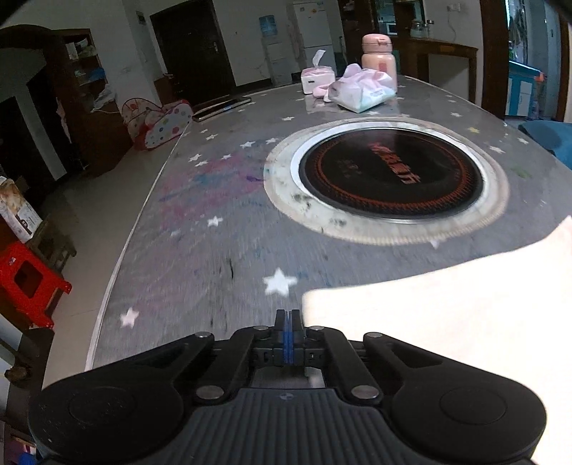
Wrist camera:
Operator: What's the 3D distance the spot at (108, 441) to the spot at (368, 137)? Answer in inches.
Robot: 16.7 inches.
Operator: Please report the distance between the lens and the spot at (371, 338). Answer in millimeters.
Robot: 93 millimeters.
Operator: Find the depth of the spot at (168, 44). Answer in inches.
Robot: 119.5 inches.
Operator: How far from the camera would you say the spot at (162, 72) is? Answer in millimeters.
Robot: 3304 millimeters.
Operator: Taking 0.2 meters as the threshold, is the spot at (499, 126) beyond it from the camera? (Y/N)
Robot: Y.
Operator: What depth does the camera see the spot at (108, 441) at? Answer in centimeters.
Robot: 3.4 centimeters.
